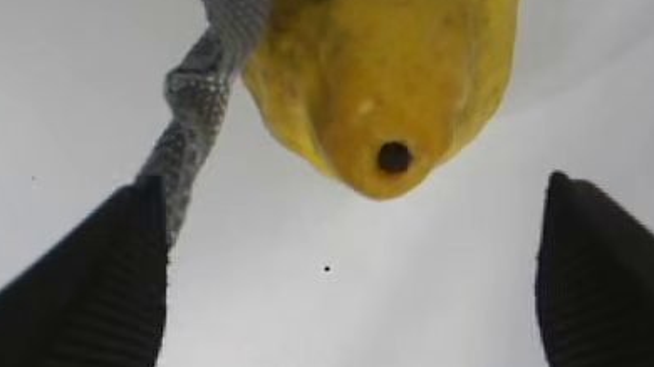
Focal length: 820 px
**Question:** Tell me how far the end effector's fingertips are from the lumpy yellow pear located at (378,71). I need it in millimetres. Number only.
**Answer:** 32

